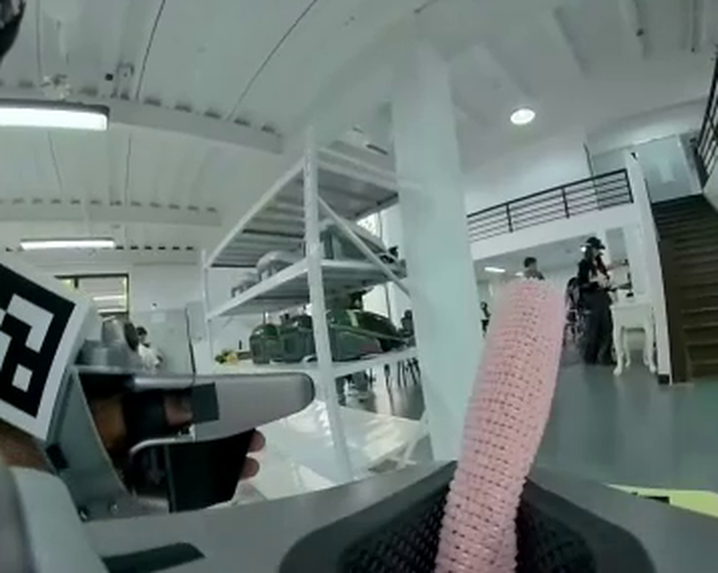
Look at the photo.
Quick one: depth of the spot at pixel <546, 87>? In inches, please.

171.3 in

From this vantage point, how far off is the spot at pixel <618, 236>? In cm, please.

417.7 cm

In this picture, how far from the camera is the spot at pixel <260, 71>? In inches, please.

77.1 in

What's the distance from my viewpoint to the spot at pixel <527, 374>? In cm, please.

7.8 cm

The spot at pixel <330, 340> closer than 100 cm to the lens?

nope

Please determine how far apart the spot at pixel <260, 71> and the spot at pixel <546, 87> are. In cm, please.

507.5 cm

